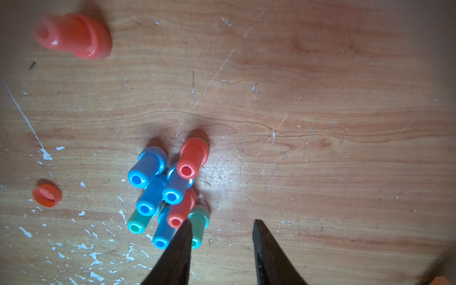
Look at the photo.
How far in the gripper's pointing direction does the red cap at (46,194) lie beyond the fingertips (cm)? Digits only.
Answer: 7.2
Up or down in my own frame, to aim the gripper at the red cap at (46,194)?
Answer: down
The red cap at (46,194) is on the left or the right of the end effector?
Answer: left
